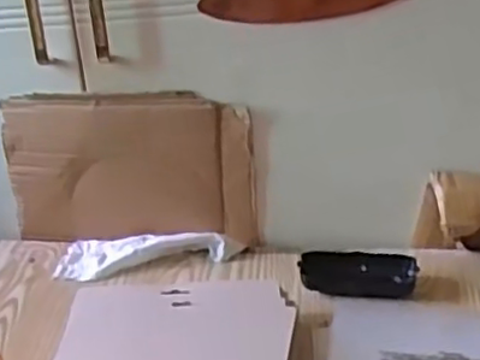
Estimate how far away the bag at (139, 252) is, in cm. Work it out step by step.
Edges: (57, 263), (224, 245)
True size ≈ 18.3 cm
Size in pixels = √((224 - 57)² + (263 - 245)²) = 168 px
Focal length ≈ 760 px
Distance from the camera = focal length · true size / size in pixels = 760 · 18.3 / 168 = 82.8 cm
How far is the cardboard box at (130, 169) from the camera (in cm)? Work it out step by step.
Edges: (6, 167), (254, 167)
True size ≈ 26.9 cm
Size in pixels = 254 - 6 = 248 px
Distance from the camera = focal length · true size / size in pixels = 760 · 26.9 / 248 = 82.4 cm
